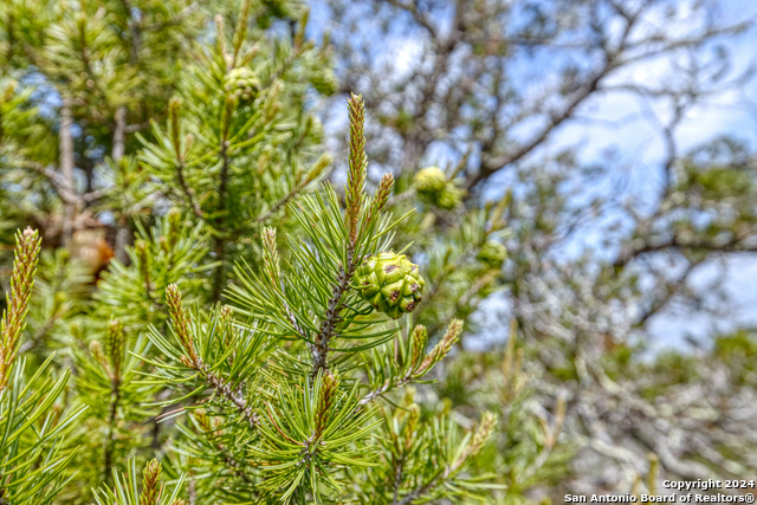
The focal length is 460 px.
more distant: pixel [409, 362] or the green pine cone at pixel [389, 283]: pixel [409, 362]
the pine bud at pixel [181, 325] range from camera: 244mm
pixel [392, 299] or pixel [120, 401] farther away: pixel [120, 401]
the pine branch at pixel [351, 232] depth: 230mm
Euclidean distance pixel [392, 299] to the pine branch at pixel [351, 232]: 39mm
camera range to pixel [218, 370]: 257mm
